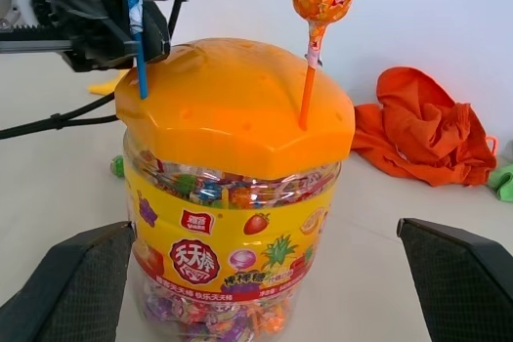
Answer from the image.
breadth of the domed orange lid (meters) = 0.131
